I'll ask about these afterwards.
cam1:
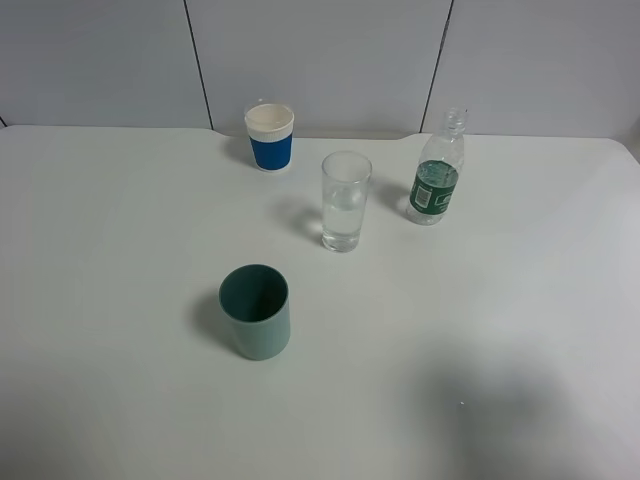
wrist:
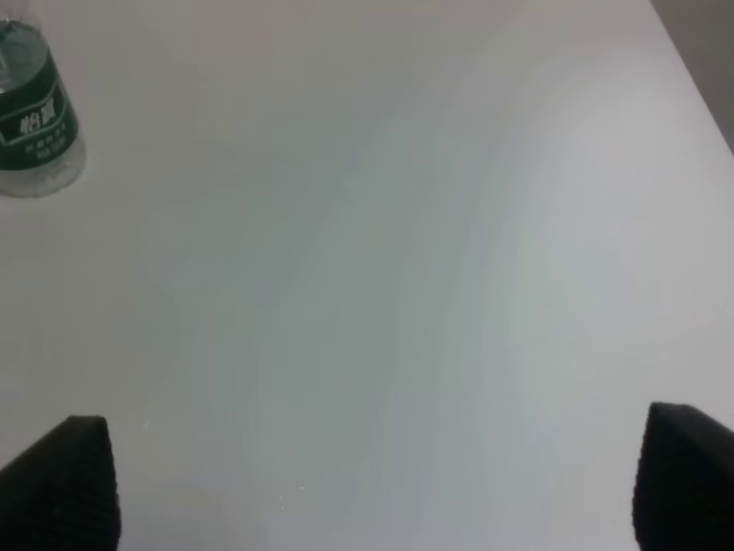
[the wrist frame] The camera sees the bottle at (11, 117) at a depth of 15.0 inches.
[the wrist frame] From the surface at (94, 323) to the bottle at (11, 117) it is 4.2 inches.
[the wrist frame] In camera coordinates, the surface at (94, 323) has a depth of 14.8 inches.
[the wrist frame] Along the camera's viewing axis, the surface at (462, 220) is 16.9 inches out.
